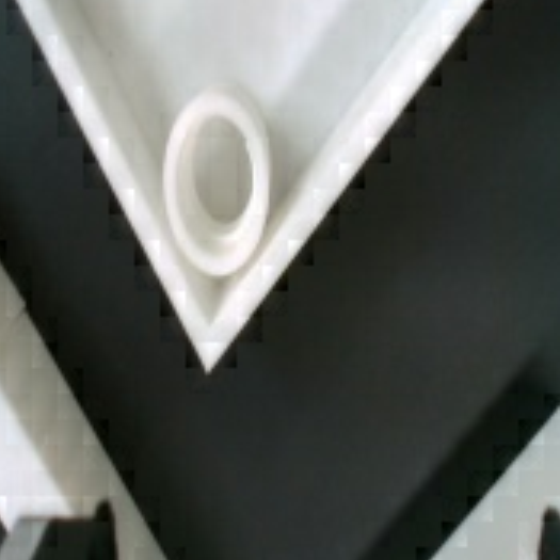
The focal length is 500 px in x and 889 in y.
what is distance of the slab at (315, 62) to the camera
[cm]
roughly 18.0cm
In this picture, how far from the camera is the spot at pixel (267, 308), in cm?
roughly 19.6cm
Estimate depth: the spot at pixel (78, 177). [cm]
roughly 18.7cm
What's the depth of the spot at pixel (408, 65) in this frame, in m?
roughly 0.155m
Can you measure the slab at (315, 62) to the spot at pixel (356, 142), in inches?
roughly 1.2in
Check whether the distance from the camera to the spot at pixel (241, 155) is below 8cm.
no
